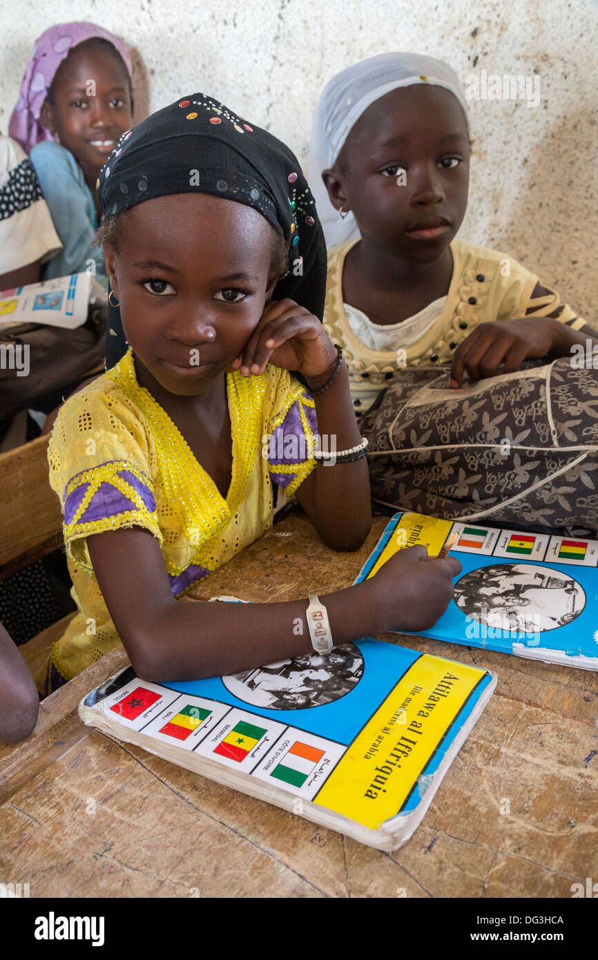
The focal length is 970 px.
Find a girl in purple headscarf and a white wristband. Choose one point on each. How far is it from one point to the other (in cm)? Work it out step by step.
Girl in purple headscarf: pixel (74, 128), depth ≈ 159.9 cm
White wristband: pixel (319, 626), depth ≈ 68.9 cm
Difference in the image plane ≈ 78.1 cm
Depth difference = 159.9 - 68.9 = 91.0 cm
Straight-line distance = √(difference in the image plane² + depth difference²) = √(78.1² + 91.0²) = 119.9 cm
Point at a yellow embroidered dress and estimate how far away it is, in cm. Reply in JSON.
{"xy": [165, 486], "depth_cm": 79.5}
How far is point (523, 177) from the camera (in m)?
1.20
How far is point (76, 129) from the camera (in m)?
1.60
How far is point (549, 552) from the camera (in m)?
0.81
